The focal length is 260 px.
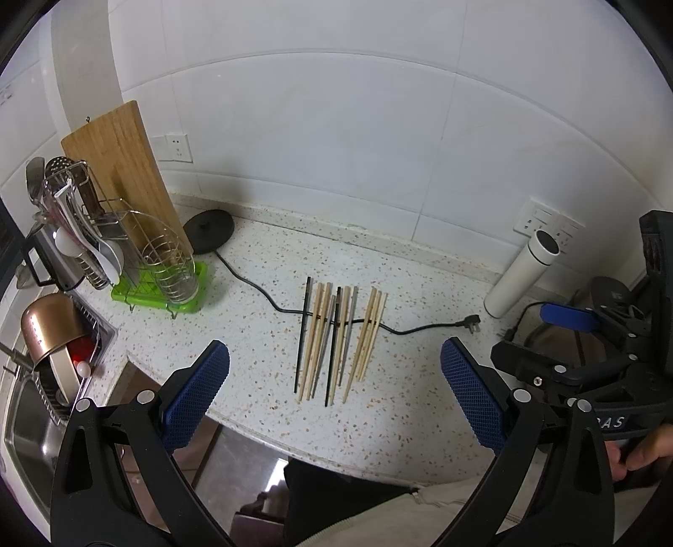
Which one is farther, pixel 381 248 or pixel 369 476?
pixel 381 248

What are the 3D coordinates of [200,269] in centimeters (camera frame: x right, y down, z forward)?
(-29.5, -1.0, 53.1)

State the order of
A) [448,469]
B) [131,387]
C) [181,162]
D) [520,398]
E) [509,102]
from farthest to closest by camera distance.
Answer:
[181,162] → [131,387] → [448,469] → [509,102] → [520,398]

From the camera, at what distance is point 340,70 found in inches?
13.14

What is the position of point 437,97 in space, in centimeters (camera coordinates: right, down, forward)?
(16.8, -28.2, 32.1)

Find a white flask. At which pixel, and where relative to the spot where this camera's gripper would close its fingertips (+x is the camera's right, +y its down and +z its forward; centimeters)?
(522,273), offset (36.1, -3.5, 26.9)

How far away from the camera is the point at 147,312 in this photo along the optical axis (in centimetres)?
49.1

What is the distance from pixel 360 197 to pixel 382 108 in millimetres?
204

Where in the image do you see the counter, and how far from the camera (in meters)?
[253,357], 0.449 meters

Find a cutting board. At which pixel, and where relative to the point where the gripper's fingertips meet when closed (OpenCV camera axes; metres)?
(122, 176), offset (-0.368, -0.205, 0.190)

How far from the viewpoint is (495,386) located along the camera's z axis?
7.2 cm

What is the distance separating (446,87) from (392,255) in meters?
0.40

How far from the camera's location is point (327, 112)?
0.41 m

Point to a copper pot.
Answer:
(46,332)

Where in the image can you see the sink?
(25,420)

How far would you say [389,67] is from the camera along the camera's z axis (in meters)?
0.31

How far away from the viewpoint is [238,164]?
558mm

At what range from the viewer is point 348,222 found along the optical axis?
1.958 feet

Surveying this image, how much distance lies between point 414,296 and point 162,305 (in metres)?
0.54

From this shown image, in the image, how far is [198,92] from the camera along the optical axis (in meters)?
0.42

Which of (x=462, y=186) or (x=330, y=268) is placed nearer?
(x=462, y=186)

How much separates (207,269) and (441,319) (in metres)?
0.52

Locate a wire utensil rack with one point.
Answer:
[168, 269]
